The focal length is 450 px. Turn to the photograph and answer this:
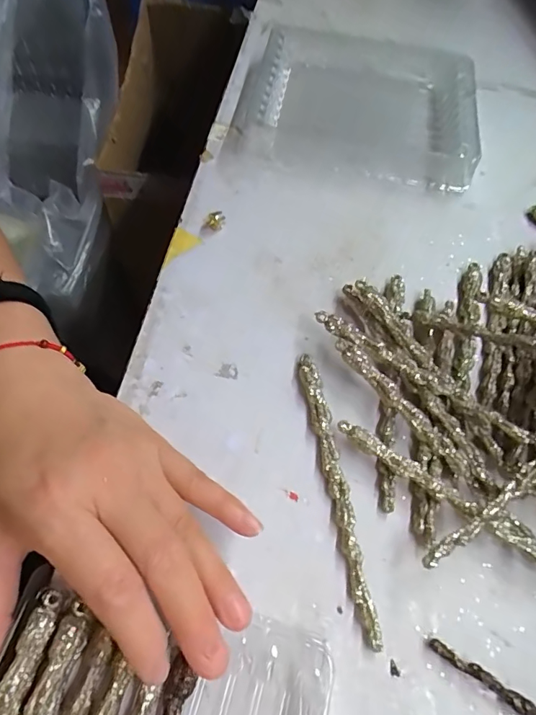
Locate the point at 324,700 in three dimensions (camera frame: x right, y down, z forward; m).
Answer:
(0.026, 0.157, 0.207)

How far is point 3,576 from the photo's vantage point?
0.647ft

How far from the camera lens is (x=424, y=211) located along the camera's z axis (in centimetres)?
35.3

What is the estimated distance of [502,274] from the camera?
317mm

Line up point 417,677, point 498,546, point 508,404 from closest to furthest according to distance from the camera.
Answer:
point 417,677
point 498,546
point 508,404

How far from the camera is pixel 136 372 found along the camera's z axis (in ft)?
0.902

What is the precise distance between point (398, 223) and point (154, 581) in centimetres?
29.2

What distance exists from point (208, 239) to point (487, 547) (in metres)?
0.260

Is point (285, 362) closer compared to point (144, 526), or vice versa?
point (144, 526)

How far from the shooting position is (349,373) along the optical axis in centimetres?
28.1

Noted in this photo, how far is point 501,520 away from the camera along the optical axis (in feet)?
0.756

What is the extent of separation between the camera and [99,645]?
0.661 ft

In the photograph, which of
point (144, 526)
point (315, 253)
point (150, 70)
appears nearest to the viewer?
point (144, 526)

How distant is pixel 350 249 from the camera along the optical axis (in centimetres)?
33.6

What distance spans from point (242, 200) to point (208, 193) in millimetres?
26

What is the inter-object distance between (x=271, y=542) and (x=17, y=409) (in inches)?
5.65

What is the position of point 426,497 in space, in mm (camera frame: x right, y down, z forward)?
(86, 76, 244)

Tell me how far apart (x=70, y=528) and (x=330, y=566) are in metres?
0.129

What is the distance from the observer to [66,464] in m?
0.194

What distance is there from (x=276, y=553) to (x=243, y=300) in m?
0.159

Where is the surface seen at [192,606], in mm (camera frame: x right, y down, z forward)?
(-31, 102, 184)

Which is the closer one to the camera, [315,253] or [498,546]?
[498,546]

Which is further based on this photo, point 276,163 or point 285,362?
point 276,163
